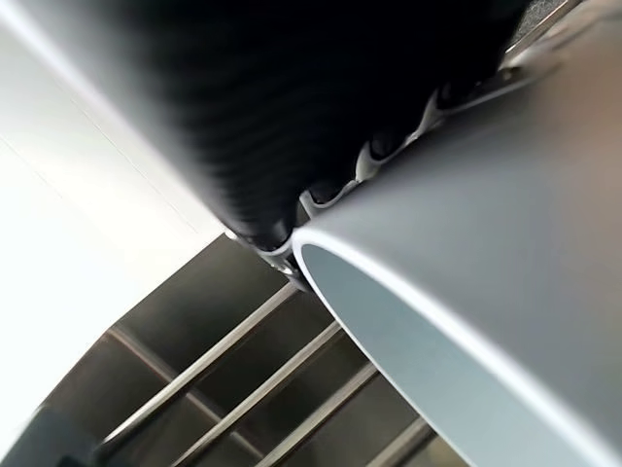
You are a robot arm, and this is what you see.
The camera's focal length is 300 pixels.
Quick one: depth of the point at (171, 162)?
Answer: About 8.0 cm.
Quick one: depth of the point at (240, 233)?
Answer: About 11.9 cm.
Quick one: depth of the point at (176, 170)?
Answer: About 8.3 cm.
